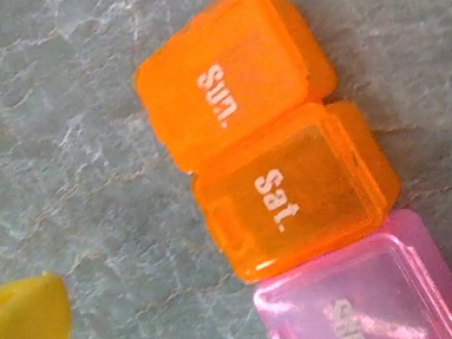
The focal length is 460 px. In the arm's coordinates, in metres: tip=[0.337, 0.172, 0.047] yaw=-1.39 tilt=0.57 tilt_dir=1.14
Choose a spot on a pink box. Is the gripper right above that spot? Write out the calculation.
Pink box: at (367, 314)
Where the gripper would land: (293, 281)
Gap right in the picture ≈ 0.015 m
Gap up in the picture ≈ -0.005 m
Picture right, in the arm's axes = (cos(yaw), sin(yaw)) = (cos(-1.39), sin(-1.39)) = (0.180, -0.984)
Picture up, in the arm's axes = (-sin(yaw), cos(yaw)) = (0.984, 0.180)
Move = gap right × picture right + gap up × picture up = 0.015 × (0.180, -0.984) + (-0.005) × (0.984, 0.180) = (-0.002, -0.016) m
Goal = tip + move = (0.337, 0.172) + (-0.002, -0.016) = (0.335, 0.156) m
Distance to move = √((-0.002)² + (-0.016)²) = 0.016 m
Lined up (within 0.02 m)? 0.016 < 0.02, so yes
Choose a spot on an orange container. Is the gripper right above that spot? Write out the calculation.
Orange container: at (247, 60)
Where the gripper would land: (293, 281)
Gap right in the picture ≈ -0.011 m
Gap up in the picture ≈ 0.048 m
Picture right, in the arm's axes = (cos(yaw), sin(yaw)) = (cos(-1.39), sin(-1.39)) = (0.180, -0.984)
Picture up, in the arm's axes = (-sin(yaw), cos(yaw)) = (0.984, 0.180)
Move = gap right × picture right + gap up × picture up = -0.011 × (0.180, -0.984) + 0.048 × (0.984, 0.180) = (0.045, 0.019) m
Goal = tip + move = (0.337, 0.172) + (0.045, 0.019) = (0.382, 0.191) m
Distance to move = √(0.045² + 0.019²) = 0.049 m
Lined up (within 0.02 m)? 0.049 ≥ 0.02, so no
